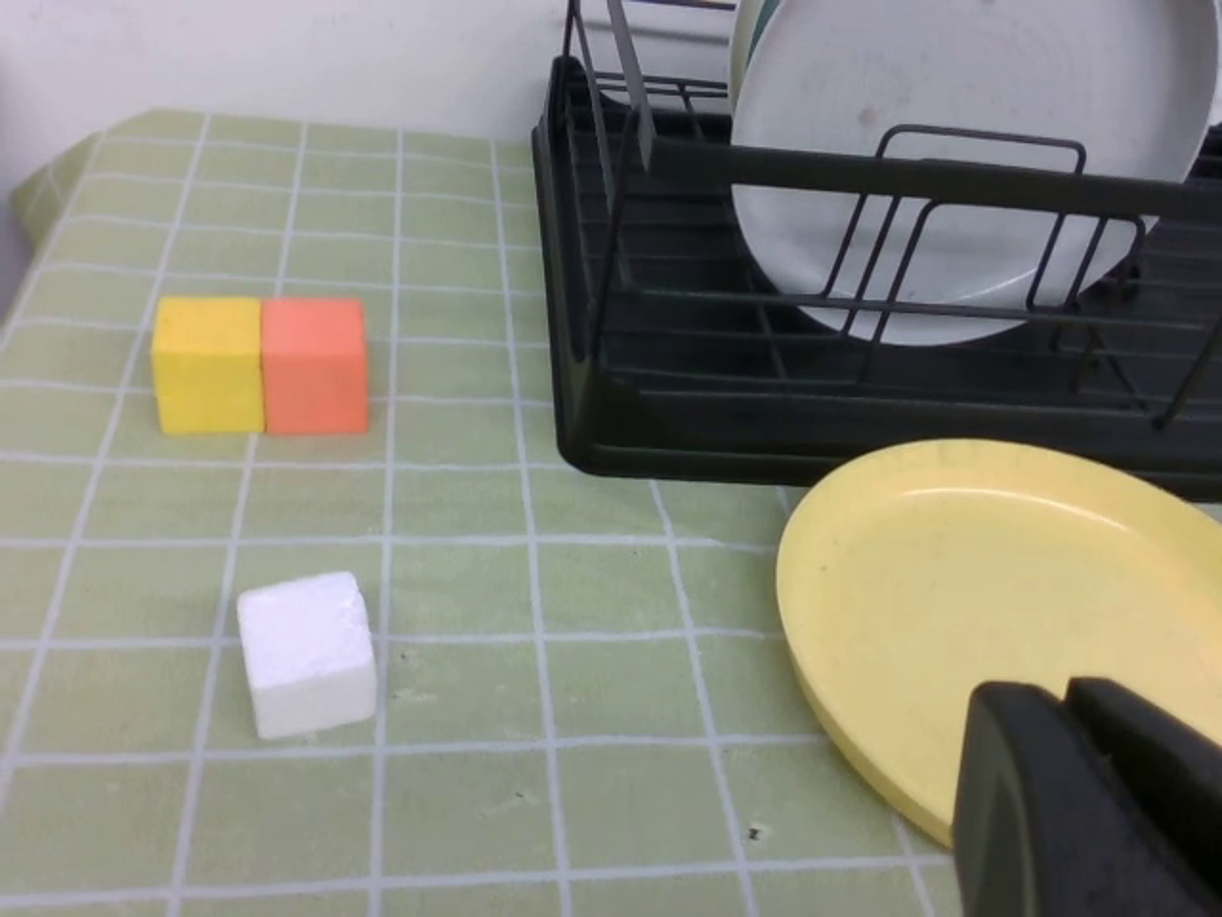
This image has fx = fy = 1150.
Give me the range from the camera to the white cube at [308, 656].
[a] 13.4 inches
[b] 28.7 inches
a

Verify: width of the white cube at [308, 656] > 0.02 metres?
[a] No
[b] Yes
b

